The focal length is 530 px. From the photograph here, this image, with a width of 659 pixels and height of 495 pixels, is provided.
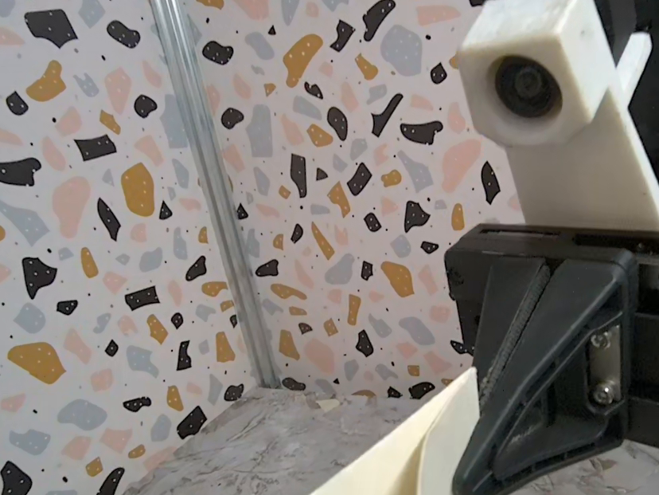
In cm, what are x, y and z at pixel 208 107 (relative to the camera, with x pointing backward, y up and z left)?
(-89.9, 18.4, 17.1)

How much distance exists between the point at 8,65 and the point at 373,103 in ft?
1.350

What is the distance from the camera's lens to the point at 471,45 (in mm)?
146

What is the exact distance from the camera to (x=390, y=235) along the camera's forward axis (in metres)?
0.806

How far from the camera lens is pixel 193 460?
0.737 m

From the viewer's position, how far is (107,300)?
2.454ft

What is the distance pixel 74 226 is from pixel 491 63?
2.222 feet

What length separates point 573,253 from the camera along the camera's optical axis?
0.170m

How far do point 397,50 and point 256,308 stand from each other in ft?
1.451

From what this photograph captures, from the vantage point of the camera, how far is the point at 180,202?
86.4cm

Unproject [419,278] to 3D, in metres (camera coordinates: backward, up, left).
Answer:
(-0.798, -0.047, -0.138)

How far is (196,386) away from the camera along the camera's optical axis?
2.789 ft

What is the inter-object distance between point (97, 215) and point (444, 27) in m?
0.488

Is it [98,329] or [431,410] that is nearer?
[431,410]

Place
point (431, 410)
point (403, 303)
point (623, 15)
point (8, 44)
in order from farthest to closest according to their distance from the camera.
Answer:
point (403, 303) > point (8, 44) > point (623, 15) > point (431, 410)

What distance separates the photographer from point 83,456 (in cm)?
69.3

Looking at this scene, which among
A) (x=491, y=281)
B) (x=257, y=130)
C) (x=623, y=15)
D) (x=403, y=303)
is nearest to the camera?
(x=623, y=15)

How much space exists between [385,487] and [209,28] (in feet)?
2.744

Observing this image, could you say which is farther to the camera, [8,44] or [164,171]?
[164,171]

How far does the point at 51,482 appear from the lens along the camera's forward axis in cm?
65.8

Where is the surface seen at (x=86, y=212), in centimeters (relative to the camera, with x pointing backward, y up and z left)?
(-74.2, 3.0, 29.2)

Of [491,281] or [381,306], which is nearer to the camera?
[491,281]

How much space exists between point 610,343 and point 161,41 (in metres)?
0.826
